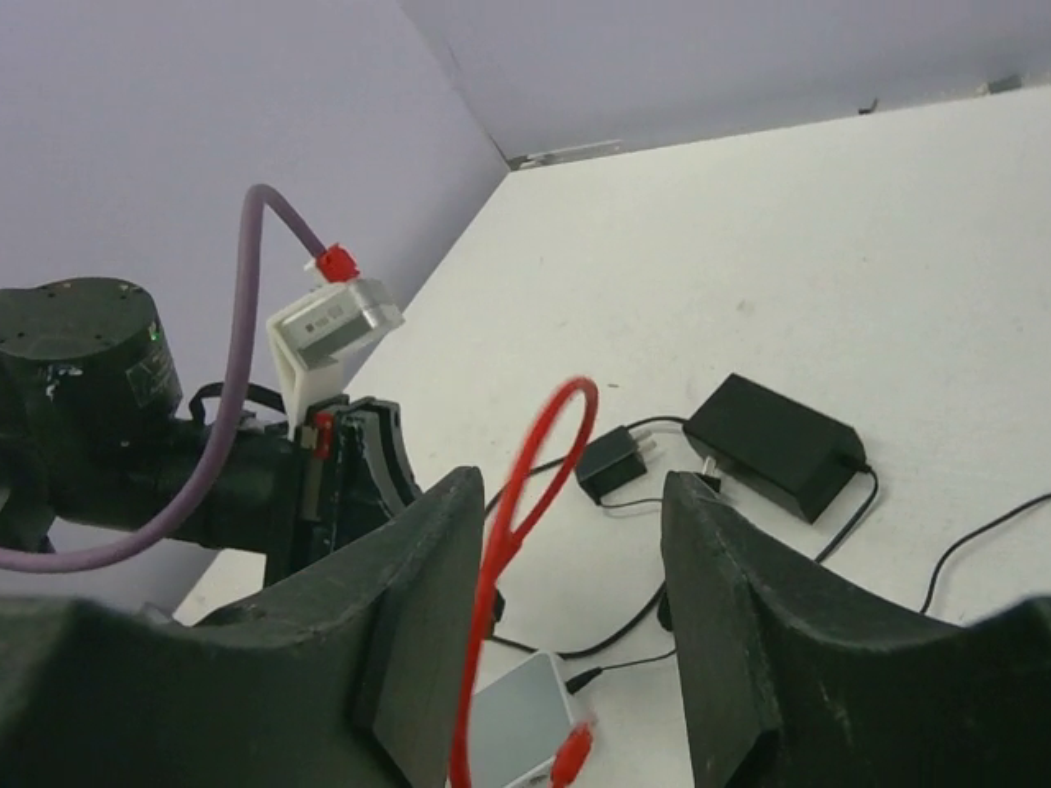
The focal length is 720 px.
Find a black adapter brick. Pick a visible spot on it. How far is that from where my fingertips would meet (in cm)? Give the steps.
Where the fingertips would meet: pixel (569, 480), depth: about 14.9 cm
Black adapter brick: pixel (780, 447), depth: about 44.8 cm
Forward = object depth - fingertip depth = 44.8 - 14.9 = 29.9 cm
Right of the fingertips: about 12.7 cm
Down from the fingertips: about 1.6 cm
Distance = sqrt(forward^2 + right^2 + down^2) = sqrt(29.9^2 + 12.7^2 + 1.6^2) = 32.5 cm
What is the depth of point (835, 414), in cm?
48.8
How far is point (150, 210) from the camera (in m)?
0.733
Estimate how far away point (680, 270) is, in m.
0.682
